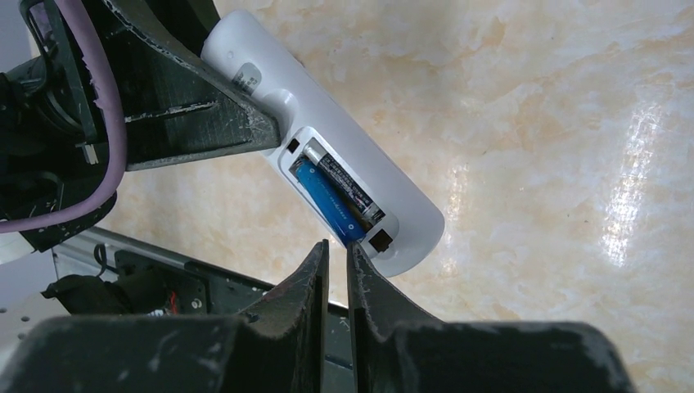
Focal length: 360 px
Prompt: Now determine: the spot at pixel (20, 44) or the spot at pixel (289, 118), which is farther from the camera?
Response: The spot at pixel (20, 44)

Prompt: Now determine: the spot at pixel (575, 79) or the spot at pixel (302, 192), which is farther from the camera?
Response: The spot at pixel (575, 79)

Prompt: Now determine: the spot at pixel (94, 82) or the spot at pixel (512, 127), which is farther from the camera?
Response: The spot at pixel (512, 127)

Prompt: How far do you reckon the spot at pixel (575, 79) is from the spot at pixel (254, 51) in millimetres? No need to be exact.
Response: 229 millimeters

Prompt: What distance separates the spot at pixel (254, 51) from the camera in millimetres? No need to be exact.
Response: 154 millimeters

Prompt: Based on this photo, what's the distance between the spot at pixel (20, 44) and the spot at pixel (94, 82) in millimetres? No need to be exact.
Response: 602 millimeters

